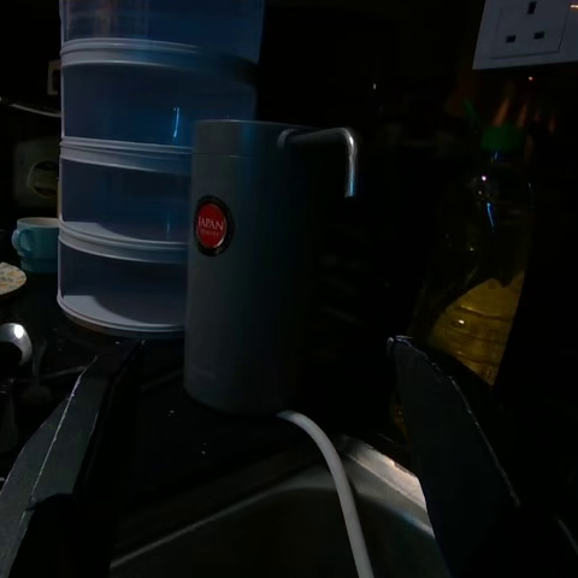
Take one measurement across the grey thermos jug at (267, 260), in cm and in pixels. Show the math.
Actual size ≈ 23.3 cm
Edge pixels: (255, 415), (278, 124)
Size in the image = √((278 - 255)² + (415 - 124)²) = 292 px
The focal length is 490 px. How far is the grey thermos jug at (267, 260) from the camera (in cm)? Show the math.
Distance from the camera = focal length · actual size / size in the image = 490 · 23.3 / 292 = 39.1 cm
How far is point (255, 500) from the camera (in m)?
0.368
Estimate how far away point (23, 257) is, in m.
0.713
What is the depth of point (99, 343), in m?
0.522
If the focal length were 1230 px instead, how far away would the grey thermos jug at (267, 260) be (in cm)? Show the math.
Distance from the camera = focal length · actual size / size in the image = 1230 · 23.3 / 292 = 98.1 cm
